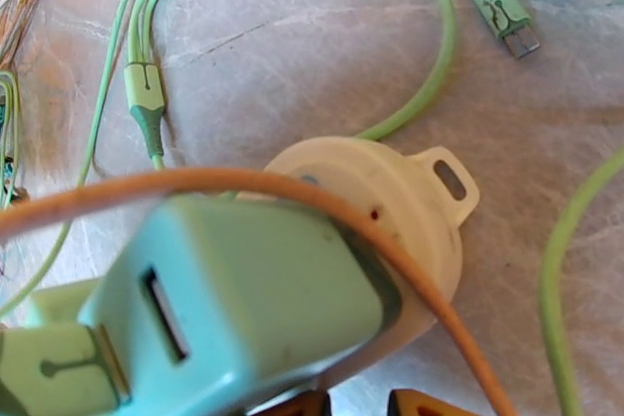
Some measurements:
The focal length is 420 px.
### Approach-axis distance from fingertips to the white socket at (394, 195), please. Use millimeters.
15 mm.

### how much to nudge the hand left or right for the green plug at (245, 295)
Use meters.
Left 0.016 m.

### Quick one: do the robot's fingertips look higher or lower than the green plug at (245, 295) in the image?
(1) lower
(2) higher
(1) lower

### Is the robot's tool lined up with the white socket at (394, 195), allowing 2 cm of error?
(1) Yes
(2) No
(2) No

